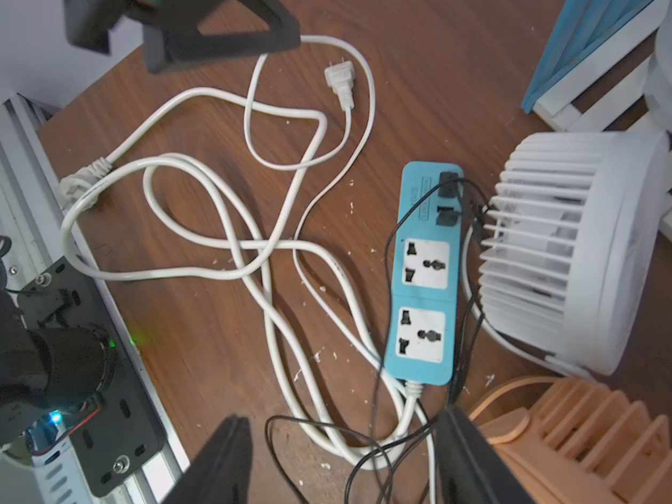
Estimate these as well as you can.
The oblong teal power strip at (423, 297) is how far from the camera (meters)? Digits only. 0.26
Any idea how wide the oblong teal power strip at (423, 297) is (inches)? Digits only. 2
